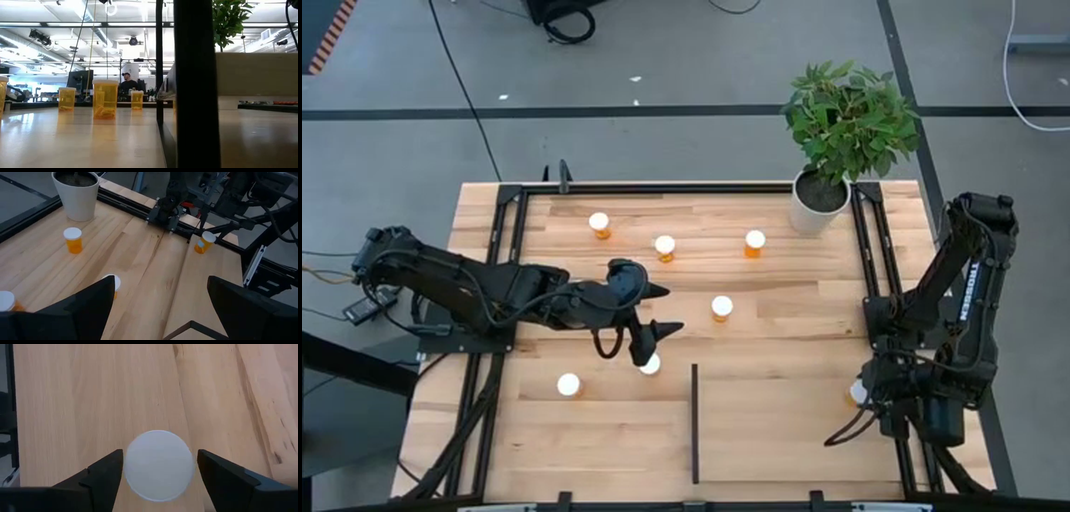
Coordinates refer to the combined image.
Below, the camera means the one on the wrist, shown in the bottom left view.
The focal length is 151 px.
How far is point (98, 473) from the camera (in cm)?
6.8
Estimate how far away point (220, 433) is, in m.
0.203
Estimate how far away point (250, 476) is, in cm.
6.5
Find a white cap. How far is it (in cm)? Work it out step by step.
Position in the image: (158, 466)
Edges: (158, 430), (158, 501)
Size in pixels = 501 - 430 = 71 px
Physical size ≈ 4.4 cm
Depth = focal length * physical size / size in pixels = 151 * 4.4 / 71 = 9.4 cm
